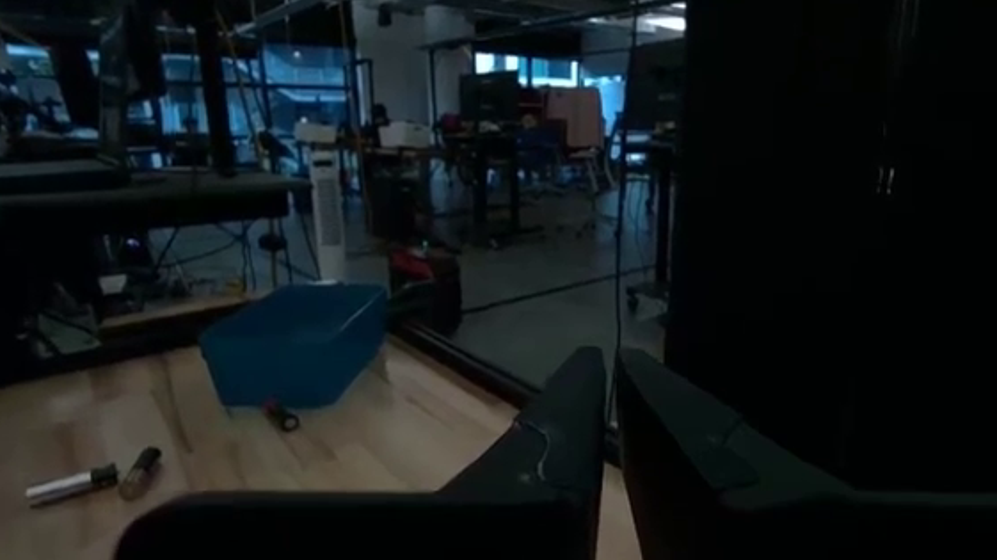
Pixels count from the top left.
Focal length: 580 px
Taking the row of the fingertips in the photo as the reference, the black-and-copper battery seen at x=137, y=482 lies below it.
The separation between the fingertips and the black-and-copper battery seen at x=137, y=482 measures 44.1cm.
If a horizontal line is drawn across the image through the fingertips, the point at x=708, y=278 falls above it.
